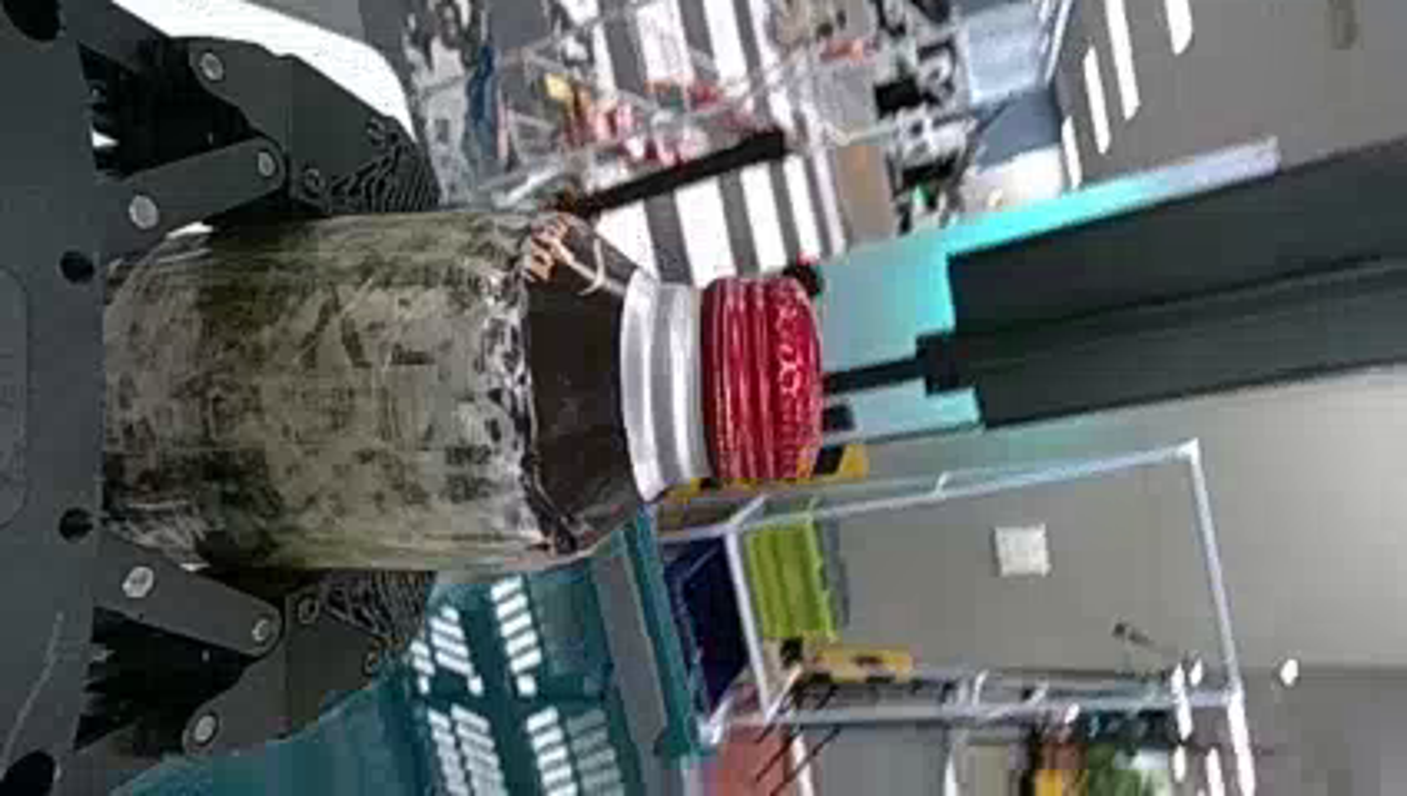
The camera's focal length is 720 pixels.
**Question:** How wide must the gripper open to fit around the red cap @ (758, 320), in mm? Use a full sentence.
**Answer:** The red cap @ (758, 320) is approximately 22 millimeters in width.

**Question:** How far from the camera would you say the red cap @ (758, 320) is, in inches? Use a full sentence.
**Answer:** The red cap @ (758, 320) lies at roughly 5.1 inches from the camera.

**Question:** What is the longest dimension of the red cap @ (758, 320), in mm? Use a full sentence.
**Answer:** The real-world length of the red cap @ (758, 320) comes to approximately 37 millimeters.

